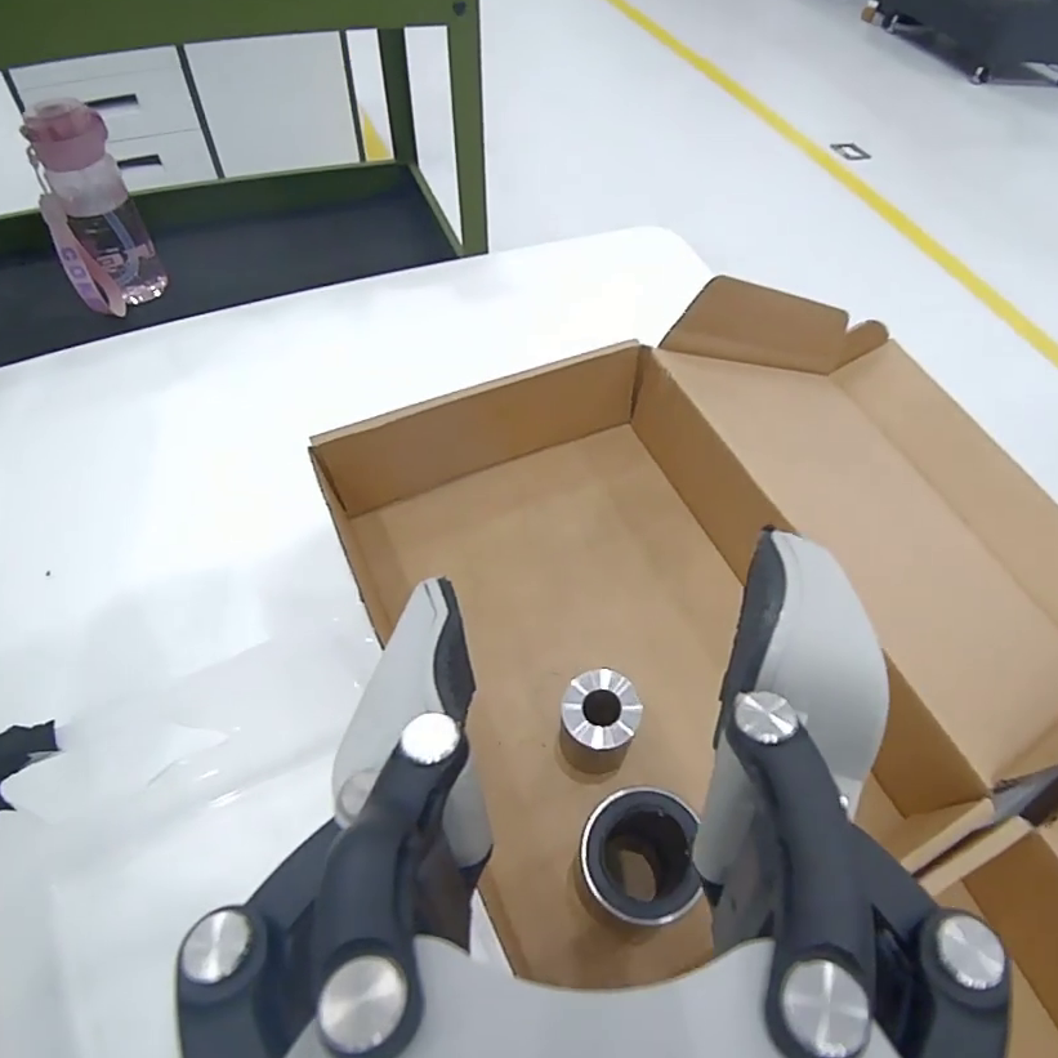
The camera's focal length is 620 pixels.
Would the pink bottle make it through a 6 centimetres-wide passage? Answer: No
